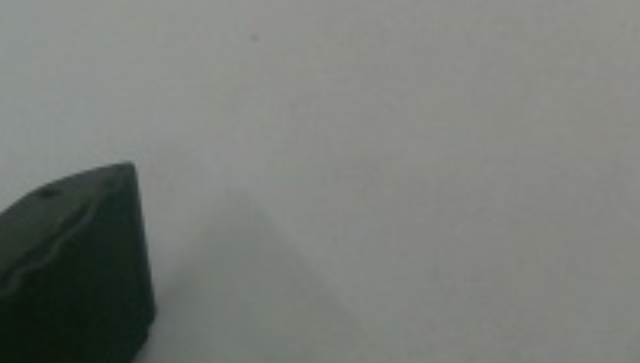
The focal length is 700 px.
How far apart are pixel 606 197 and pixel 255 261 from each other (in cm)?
5.2

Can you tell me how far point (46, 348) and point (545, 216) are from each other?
66 mm

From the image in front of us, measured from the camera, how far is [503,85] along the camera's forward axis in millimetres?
106

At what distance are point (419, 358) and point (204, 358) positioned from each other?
0.095 ft

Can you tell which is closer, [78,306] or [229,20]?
[78,306]

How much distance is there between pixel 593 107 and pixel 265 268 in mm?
55

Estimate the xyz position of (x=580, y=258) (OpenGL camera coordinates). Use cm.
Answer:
(3.7, -1.1, -9.6)

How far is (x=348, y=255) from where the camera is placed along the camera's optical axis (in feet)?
0.33

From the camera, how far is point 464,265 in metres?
0.10

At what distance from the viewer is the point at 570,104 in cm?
10.3

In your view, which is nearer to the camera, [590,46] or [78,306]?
[78,306]

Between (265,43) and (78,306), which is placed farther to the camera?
(265,43)

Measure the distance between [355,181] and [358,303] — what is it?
0.72 inches

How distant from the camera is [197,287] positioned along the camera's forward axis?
0.10m

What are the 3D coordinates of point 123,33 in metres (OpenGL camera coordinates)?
(-0.032, 0.025, -0.121)

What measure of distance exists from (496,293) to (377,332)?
0.02 meters

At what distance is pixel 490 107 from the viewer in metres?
0.10

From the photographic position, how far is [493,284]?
3.80 inches

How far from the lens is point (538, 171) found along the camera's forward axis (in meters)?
0.10

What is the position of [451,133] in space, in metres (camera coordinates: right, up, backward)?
(0.020, 0.007, -0.103)

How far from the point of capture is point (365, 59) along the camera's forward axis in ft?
0.36
